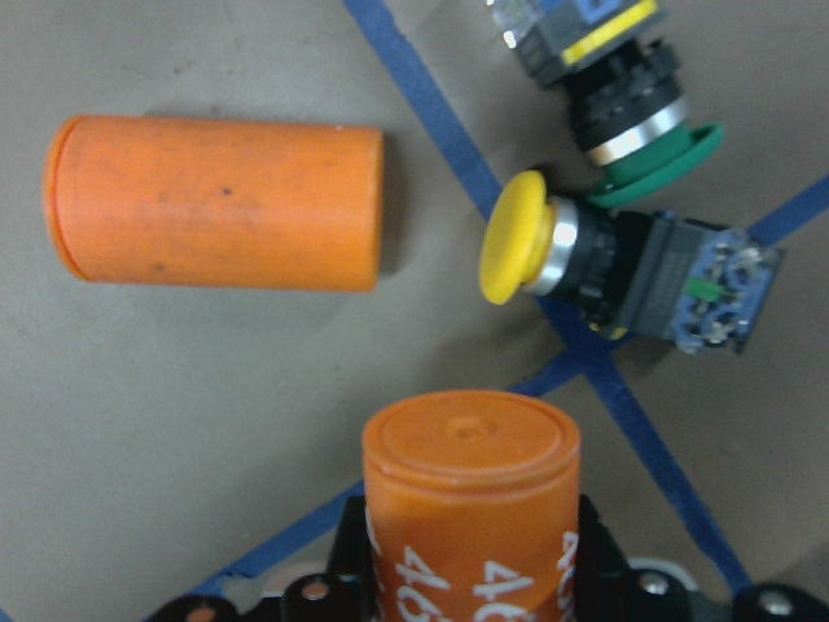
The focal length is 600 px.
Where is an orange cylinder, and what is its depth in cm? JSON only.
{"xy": [162, 201], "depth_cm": 16.9}
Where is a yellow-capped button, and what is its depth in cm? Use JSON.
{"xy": [520, 230], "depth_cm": 17.4}
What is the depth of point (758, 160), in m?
0.21
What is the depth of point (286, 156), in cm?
17.0
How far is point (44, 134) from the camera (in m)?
0.21
